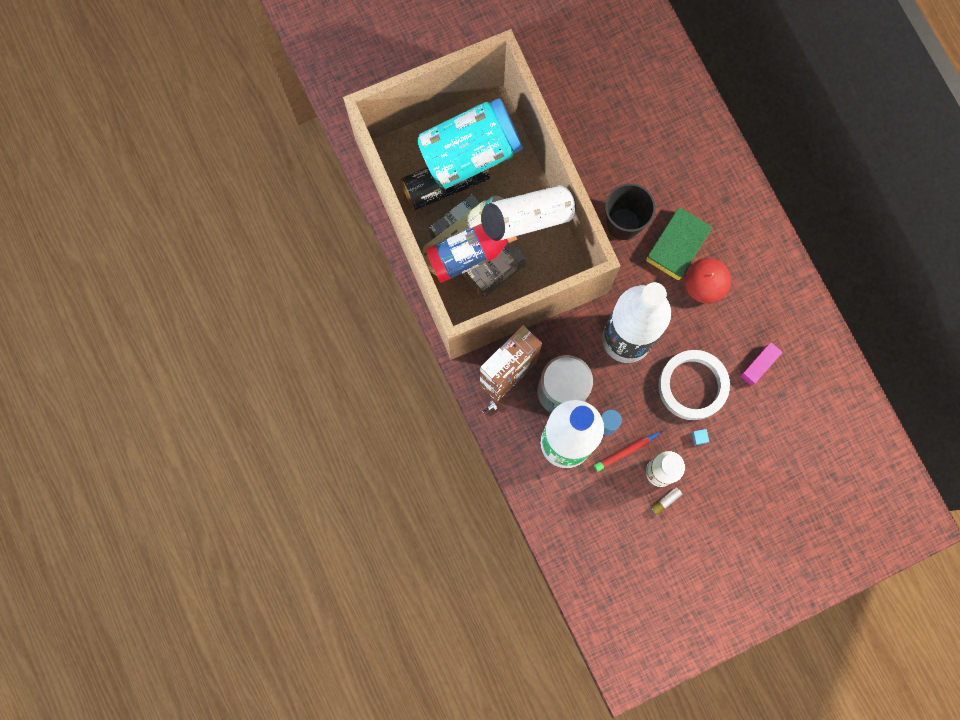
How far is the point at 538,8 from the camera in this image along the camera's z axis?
6.511 ft

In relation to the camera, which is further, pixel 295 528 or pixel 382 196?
pixel 295 528

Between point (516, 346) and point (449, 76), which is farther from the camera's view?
point (449, 76)

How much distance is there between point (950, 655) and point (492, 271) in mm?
1439

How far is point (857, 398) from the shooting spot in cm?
187.9

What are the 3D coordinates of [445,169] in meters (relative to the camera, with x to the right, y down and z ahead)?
(-0.049, -0.273, 1.800)

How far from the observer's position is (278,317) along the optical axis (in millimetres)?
2741

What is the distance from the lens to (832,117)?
6.638 feet

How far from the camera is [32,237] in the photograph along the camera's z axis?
2.772 meters

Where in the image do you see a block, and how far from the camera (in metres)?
(761, 364), 1.860 metres

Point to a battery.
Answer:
(666,501)

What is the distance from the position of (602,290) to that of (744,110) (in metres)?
0.706

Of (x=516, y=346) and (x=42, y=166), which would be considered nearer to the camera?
(x=516, y=346)

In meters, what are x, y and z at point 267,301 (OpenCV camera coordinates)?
(-0.465, -0.128, 2.747)

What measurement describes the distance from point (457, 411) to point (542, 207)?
1.034 metres

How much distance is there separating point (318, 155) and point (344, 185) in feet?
0.300

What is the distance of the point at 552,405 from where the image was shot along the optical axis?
5.896 ft

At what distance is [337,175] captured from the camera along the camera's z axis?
279.6 centimetres

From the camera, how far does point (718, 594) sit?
72.04 inches
